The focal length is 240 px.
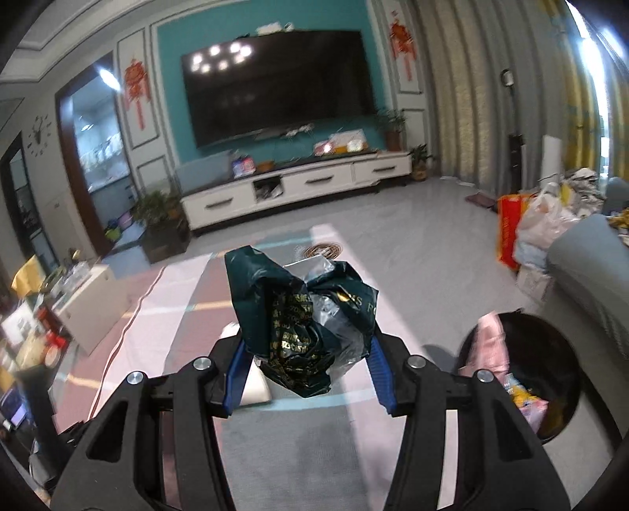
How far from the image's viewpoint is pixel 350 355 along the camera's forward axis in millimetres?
97

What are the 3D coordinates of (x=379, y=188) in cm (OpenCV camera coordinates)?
(64.4, -63.9, 217.9)

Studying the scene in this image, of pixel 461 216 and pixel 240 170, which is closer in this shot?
pixel 461 216

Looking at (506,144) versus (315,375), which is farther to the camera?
(506,144)

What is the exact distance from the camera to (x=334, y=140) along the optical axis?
205.9 cm

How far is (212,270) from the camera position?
551 mm

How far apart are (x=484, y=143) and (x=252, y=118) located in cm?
210.5

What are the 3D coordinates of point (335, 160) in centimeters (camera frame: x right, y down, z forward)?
(19.5, -79.1, 190.2)

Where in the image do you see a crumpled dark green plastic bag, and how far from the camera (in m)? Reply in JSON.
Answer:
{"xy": [298, 314], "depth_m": 0.091}

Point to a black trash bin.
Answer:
(550,346)

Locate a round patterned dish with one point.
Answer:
(324,250)

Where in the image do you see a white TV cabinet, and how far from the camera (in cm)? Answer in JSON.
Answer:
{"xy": [298, 184], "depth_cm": 192.0}

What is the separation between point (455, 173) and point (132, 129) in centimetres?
328.4

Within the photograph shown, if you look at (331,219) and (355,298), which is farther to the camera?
(331,219)

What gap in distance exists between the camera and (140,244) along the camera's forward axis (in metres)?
1.606

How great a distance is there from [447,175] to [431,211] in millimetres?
1058

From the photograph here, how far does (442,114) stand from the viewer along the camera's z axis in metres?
1.999

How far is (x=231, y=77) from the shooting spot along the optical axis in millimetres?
1572

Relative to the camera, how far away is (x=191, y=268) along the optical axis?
0.573m

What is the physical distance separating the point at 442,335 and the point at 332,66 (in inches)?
87.65

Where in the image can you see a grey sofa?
(590, 267)

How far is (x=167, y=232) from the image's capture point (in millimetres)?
1626
